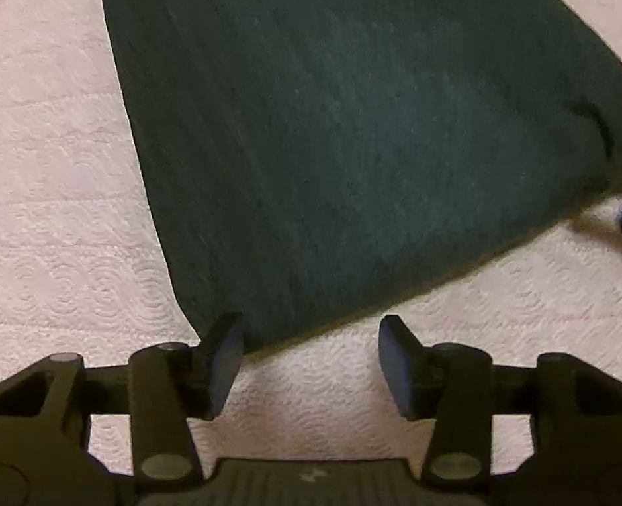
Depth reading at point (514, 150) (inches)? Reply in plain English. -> About 9.1 in.
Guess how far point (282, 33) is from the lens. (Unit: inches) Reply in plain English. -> Somewhere near 9.6 in.
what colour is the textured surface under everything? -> It's a pale pinkish white.
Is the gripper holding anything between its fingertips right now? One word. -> No
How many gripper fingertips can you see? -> Two fingertips
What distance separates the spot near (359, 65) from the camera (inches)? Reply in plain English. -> I'd estimate 9.4 in.
